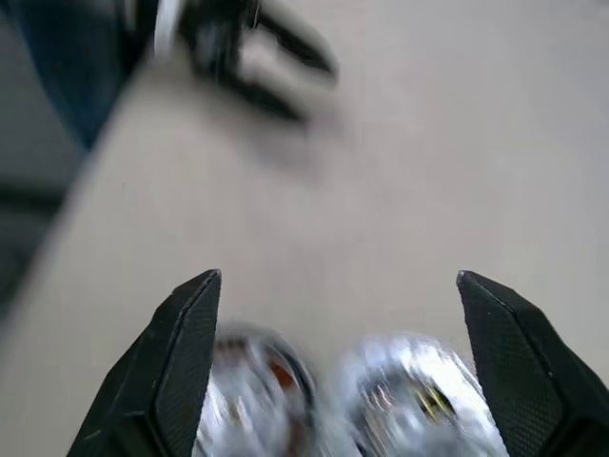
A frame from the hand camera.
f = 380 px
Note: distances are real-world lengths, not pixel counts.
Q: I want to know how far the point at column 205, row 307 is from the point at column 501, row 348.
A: Taking depth into account, the point at column 205, row 307 and the point at column 501, row 348 are 6.8 centimeters apart.
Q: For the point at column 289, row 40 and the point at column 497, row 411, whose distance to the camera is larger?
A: In terms of distance to the camera, between the point at column 289, row 40 and the point at column 497, row 411 the larger belongs to the point at column 289, row 40.
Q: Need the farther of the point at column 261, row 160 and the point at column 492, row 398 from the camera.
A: Checking the point at column 261, row 160 against the point at column 492, row 398, the farther from the camera turns out to be the point at column 261, row 160.
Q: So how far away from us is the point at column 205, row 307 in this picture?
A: The camera sees the point at column 205, row 307 at a depth of 9.2 centimeters.
